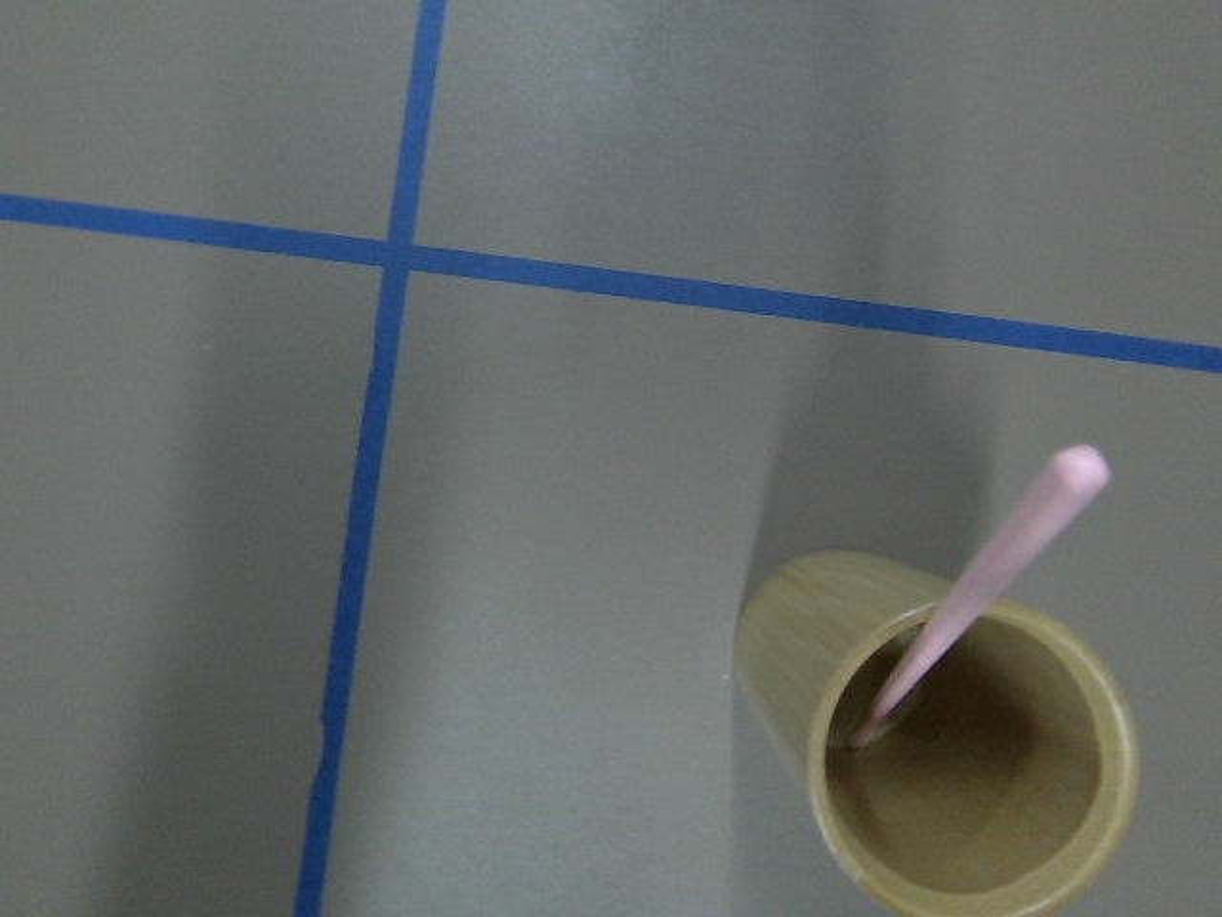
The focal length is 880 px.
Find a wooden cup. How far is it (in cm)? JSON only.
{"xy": [986, 807], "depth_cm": 25.5}
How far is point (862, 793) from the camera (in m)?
0.28
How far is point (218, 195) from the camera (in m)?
0.34
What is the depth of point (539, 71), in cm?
34.2
